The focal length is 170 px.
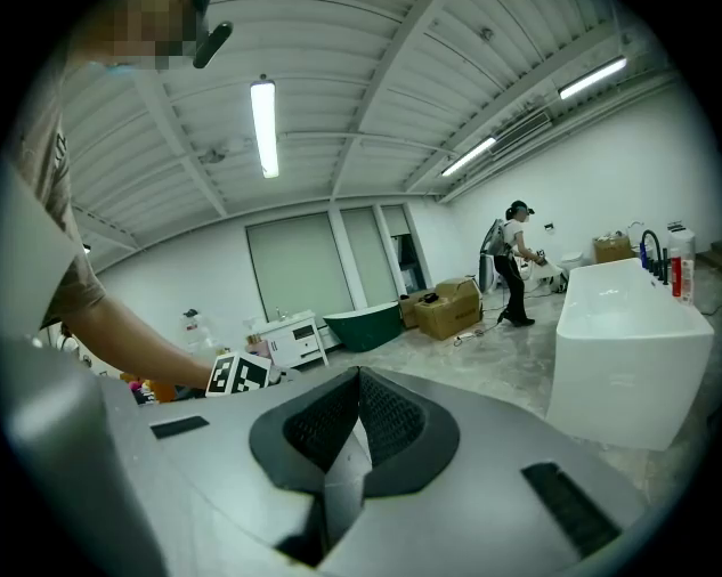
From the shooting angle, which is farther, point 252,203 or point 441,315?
point 252,203

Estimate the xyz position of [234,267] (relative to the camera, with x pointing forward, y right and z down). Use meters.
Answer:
(2.506, -2.127, -0.348)

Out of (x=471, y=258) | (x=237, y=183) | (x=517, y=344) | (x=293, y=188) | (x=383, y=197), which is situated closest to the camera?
(x=517, y=344)

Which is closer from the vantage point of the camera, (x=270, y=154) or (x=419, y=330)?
(x=270, y=154)

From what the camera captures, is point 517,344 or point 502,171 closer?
point 517,344

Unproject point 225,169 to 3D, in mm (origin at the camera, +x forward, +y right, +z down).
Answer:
(1598, -1750, -1528)

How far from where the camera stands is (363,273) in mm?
3362

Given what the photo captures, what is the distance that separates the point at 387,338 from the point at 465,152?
3638 millimetres

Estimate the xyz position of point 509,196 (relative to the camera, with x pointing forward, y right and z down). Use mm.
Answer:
(2651, 3078, -1894)

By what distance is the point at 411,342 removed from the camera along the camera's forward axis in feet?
7.713

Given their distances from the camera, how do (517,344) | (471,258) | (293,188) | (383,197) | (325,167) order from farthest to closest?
(471,258), (383,197), (293,188), (325,167), (517,344)

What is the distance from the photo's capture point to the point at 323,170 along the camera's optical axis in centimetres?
240.8

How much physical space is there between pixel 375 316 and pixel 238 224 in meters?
2.839

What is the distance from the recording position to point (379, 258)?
3.515 meters

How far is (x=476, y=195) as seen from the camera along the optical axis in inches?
131.30

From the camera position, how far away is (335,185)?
8.658ft

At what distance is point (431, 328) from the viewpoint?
7.420 feet

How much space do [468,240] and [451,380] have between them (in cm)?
387.5

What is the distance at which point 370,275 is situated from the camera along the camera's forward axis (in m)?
3.410

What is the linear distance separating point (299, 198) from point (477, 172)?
3.747 meters

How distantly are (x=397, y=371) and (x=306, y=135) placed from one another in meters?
2.740

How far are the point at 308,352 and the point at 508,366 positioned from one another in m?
2.334

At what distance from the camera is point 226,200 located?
2.169 m
